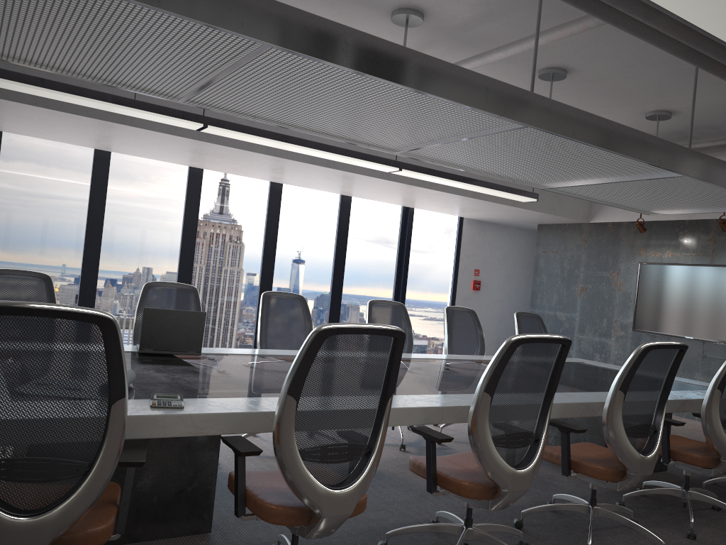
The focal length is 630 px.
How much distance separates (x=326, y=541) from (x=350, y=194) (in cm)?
633

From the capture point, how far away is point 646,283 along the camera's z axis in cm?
846

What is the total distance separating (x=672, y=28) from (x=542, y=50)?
75.6 inches

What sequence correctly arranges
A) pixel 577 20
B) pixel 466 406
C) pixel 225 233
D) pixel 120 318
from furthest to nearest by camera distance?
pixel 225 233
pixel 120 318
pixel 577 20
pixel 466 406

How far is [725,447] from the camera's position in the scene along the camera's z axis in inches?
149

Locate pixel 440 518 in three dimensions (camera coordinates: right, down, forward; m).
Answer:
(0.45, 1.42, 3.62)

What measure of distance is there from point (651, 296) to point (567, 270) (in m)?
1.56

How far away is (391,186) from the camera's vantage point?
26.1 ft

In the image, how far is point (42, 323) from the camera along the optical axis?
1.80 m

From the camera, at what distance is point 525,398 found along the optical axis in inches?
116

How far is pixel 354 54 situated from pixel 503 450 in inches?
77.4

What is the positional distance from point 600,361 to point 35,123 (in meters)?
7.77

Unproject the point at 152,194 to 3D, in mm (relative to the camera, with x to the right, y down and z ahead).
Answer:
(-2650, -979, 7926)

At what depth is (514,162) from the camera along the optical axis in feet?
15.4

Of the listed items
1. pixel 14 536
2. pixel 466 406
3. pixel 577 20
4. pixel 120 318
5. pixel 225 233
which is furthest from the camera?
pixel 225 233

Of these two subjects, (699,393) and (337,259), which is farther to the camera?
(337,259)

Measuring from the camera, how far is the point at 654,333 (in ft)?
27.2

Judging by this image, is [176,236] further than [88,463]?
Yes

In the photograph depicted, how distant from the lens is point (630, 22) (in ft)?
10.9

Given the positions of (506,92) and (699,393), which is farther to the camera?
(699,393)

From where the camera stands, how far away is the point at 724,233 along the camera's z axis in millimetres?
7782

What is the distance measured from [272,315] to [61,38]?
8.35 ft

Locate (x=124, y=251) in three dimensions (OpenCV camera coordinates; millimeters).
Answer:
(-2947, -258, 7768)
